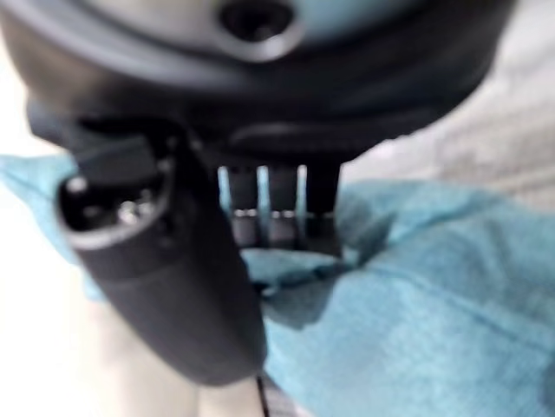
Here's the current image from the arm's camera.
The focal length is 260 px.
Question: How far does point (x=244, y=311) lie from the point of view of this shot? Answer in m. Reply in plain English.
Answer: The distance from the camera to point (x=244, y=311) is 0.09 metres.

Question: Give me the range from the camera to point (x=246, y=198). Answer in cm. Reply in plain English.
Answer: Along the camera's viewing axis, point (x=246, y=198) is 13 centimetres out.

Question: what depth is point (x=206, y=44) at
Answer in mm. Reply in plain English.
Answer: The depth of point (x=206, y=44) is 40 millimetres.

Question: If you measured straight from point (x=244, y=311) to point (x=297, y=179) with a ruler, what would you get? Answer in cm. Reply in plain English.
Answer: Going straight from point (x=244, y=311) to point (x=297, y=179) covers 7 centimetres.

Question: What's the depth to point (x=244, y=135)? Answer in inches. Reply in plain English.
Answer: Looking through the camera, point (x=244, y=135) is about 2 inches away.

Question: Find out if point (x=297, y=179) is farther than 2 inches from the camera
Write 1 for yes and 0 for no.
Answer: 1

